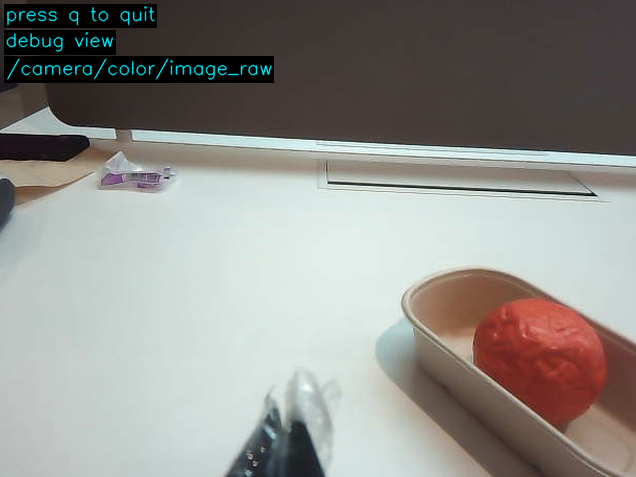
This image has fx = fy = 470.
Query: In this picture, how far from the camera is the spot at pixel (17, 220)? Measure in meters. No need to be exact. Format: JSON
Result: {"answer_m": 0.50}
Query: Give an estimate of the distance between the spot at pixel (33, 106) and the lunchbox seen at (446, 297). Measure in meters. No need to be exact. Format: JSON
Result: {"answer_m": 0.79}
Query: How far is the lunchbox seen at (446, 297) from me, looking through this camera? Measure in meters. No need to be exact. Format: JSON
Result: {"answer_m": 0.36}
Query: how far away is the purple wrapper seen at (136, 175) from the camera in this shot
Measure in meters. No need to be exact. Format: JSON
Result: {"answer_m": 0.60}
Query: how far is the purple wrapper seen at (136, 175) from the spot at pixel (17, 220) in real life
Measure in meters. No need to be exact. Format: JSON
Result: {"answer_m": 0.14}
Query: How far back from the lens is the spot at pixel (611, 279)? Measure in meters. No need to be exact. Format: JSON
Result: {"answer_m": 0.46}
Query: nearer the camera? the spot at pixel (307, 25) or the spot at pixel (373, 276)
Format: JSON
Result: {"answer": "spot at pixel (373, 276)"}
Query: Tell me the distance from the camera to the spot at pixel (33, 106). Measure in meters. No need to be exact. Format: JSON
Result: {"answer_m": 0.82}
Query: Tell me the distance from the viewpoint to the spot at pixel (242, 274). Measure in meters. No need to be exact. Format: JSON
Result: {"answer_m": 0.43}
